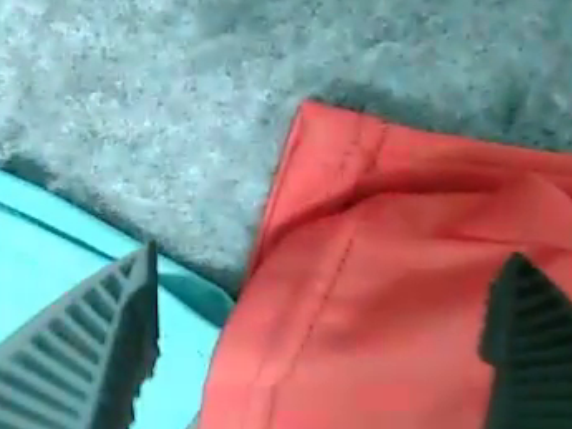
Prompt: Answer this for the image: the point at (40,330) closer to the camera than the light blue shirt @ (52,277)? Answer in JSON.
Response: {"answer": true}

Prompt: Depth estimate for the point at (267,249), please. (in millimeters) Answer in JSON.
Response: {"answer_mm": 181}

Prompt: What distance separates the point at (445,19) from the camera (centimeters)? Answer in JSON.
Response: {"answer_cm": 16.2}

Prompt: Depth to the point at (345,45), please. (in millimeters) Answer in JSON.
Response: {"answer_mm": 162}

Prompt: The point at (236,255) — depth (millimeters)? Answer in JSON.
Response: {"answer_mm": 186}

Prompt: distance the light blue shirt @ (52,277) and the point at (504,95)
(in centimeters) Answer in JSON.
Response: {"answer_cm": 11.3}

